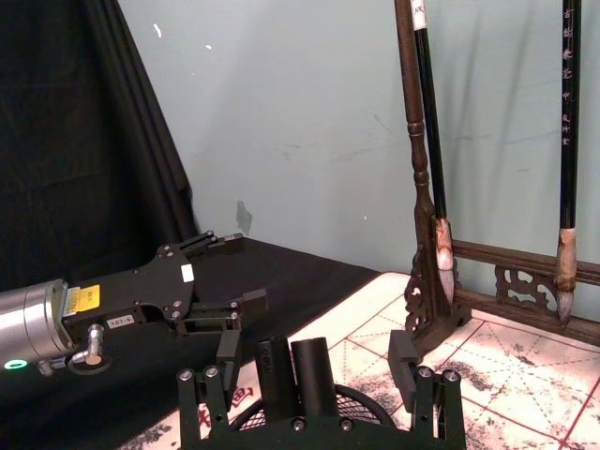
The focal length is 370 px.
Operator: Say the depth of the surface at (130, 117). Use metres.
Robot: 0.852 m
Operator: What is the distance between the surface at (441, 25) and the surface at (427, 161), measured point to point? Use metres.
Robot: 0.141 m
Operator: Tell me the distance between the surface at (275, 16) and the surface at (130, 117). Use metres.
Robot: 0.490 m
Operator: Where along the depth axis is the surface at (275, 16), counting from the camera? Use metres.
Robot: 0.517 m
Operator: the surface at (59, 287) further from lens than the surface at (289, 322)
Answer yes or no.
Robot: no
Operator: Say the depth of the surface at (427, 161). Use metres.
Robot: 0.326 m
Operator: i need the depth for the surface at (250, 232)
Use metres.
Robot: 0.793 m
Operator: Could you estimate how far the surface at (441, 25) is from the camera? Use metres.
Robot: 0.354 m
